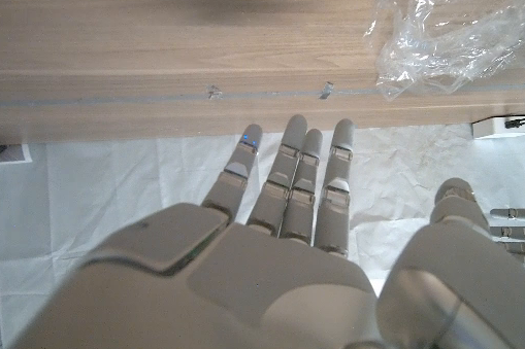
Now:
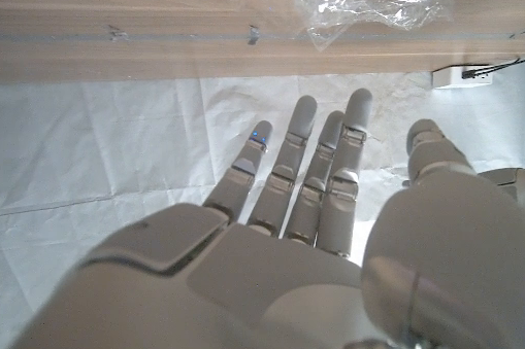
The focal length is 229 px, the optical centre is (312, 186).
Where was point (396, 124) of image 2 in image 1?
[442, 172]
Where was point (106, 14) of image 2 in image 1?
[216, 76]
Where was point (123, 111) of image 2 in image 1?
[187, 163]
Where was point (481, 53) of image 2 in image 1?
[523, 103]
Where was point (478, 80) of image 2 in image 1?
[521, 130]
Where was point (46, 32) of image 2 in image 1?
[160, 93]
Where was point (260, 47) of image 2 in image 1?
[326, 102]
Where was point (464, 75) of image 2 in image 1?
[508, 125]
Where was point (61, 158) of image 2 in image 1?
[127, 204]
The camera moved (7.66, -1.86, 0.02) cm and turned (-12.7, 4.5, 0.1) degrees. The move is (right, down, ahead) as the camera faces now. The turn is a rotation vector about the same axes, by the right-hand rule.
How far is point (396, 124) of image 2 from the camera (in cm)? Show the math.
In image 1: (442, 172)
Lens distortion: small
Corrected for the turn = (442, 172) rotated by (12.7, -4.5, -0.1) degrees = (423, 121)
Shift in x = 423 - 396 = 27 px
Pixels from centre = 423 - 312 = 111 px
Depth = (focal length * move right - pixels from centre * move ahead) / shift = (229 * 7.66 - 111 * 0.02) / 27 = (1754.14 - 2.22) / 27 = 1751.92 / 27 = 64.9 cm
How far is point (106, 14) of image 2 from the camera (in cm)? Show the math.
In image 1: (216, 76)
Lens distortion: small, but non-square pixels can throw off triangulation
Depth ~ 24.5 cm
